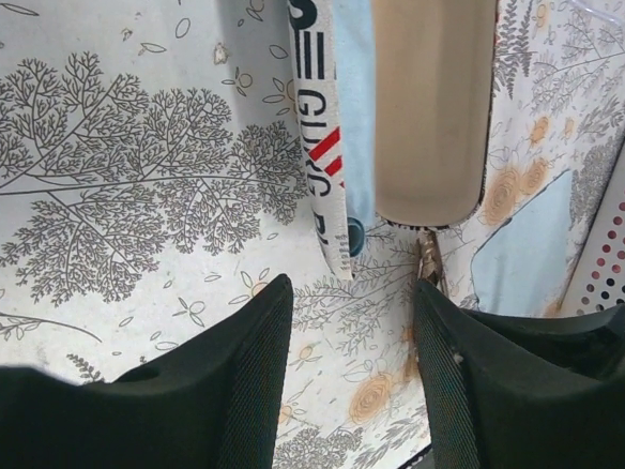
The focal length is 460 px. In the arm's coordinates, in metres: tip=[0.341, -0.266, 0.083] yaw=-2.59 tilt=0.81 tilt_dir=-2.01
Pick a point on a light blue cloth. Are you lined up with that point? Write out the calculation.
Light blue cloth: pixel (520, 258)
Where the gripper would land if lowered straight down: (241, 209)
Error right in the picture: about 0.247 m
Error up in the picture: about -0.118 m
Picture right, in the arm's axes = (cos(yaw), sin(yaw)) = (cos(-2.59), sin(-2.59)) = (-0.852, -0.524)
Picture up, in the arm's axes = (-sin(yaw), cos(yaw)) = (0.524, -0.852)
Move = error right * picture right + error up * picture up = 0.247 * (-0.852, -0.524) + (-0.118) * (0.524, -0.852) = (-0.272, -0.029) m
Goal = tip + move = (0.341, -0.266) + (-0.272, -0.029) = (0.069, -0.295) m
Distance to move = sqrt((-0.272)^2 + (-0.029)^2) = 0.274 m
Lined up (within 0.02 m)? 0.274 >= 0.02, so no
